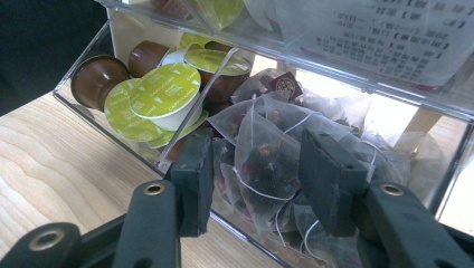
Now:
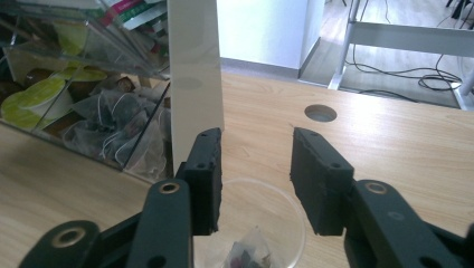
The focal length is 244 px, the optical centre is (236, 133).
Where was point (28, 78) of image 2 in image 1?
[134, 56]
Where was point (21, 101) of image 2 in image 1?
[136, 101]
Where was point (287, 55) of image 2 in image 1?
hidden
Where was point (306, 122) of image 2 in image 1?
out of view
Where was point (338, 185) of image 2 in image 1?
on the gripper
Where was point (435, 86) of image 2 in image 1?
out of view
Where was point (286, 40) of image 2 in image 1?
hidden
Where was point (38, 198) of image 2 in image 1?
hidden
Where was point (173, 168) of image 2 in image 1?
hidden
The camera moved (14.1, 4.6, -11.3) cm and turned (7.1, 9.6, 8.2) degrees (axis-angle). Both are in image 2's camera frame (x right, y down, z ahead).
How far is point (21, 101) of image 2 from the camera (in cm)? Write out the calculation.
Same point in image 1: (136, 101)
Lens distortion: small
Corrected for the turn = (136, 101) rotated by (-7.1, -9.6, -8.2) degrees = (83, 149)
Disparity in x = 83 − 21 = 62 px
Pixels from centre = 83 − 236 = -153 px
Depth = (focal length × move right − pixels from centre × move ahead) ÷ disparity = (244 × 14.1 − (-153) × (-11.3)) ÷ 62 = (3440.4 − 1728.9) ÷ 62 = 1711.5 ÷ 62 = 27.6 cm
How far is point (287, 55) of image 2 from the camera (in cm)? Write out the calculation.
Same point in image 1: hidden, so can't triangulate
Estimated depth ≈ 182.1 cm
